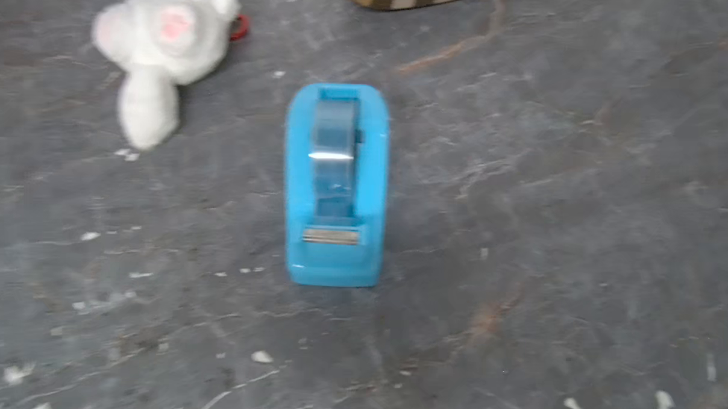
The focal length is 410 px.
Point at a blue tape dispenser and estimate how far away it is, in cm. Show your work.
Pixel: (335, 190)
Edge pixels: (284, 184), (387, 186)
Apparent size = √((387 - 284)² + (186 - 184)²) = 103 px
Physical size ≈ 5.3 cm
Depth = focal length × physical size / apparent size = 410 × 5.3 / 103 = 21.1 cm
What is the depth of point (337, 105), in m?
0.20
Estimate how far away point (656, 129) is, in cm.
26.7
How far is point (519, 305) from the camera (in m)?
0.22
